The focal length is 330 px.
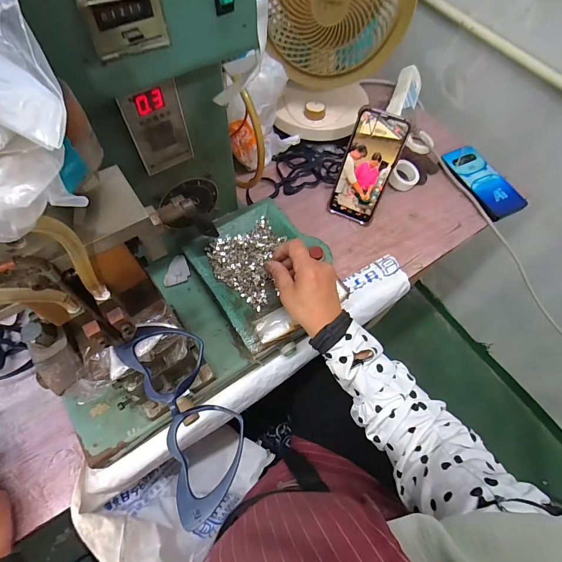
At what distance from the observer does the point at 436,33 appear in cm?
78.6

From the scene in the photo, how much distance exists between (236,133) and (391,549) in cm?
53.3

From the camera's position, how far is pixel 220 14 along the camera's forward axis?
0.220 metres

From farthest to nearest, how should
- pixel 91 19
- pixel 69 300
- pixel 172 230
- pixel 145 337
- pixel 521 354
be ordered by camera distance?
pixel 521 354, pixel 172 230, pixel 145 337, pixel 69 300, pixel 91 19

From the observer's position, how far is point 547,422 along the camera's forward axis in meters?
1.115

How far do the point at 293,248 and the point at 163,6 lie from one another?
0.237m

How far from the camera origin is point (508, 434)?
3.713ft

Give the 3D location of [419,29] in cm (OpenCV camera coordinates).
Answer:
(33.5, -60.9, 80.4)

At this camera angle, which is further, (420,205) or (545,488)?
(545,488)

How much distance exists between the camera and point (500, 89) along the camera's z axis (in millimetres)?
741

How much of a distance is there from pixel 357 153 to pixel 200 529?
0.587 meters

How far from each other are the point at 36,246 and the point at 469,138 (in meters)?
0.974

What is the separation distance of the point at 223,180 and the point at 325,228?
209 mm

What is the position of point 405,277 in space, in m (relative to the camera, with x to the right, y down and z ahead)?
(0.196, -0.006, 0.524)

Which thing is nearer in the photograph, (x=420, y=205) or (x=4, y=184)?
(x=4, y=184)

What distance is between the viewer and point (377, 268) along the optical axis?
20.71 inches

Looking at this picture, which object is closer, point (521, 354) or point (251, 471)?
point (251, 471)

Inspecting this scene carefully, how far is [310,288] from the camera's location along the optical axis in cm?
36.6

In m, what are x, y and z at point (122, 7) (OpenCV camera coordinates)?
(-0.090, -0.155, 0.189)

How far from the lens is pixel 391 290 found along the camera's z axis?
1.703 feet

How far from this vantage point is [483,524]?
0.219m

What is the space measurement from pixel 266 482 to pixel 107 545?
0.730ft

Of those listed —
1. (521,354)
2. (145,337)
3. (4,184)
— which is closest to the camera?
(4,184)
